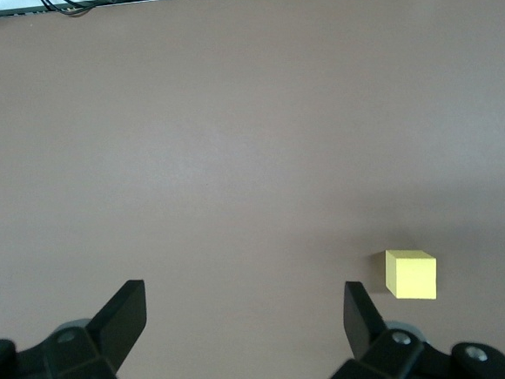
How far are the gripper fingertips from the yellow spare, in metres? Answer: 0.438
